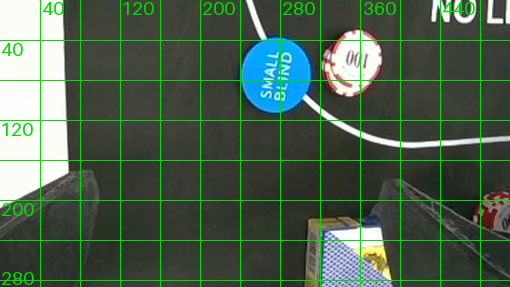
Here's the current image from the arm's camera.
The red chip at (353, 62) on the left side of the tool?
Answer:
nope
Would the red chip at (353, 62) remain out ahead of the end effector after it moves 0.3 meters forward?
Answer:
nope
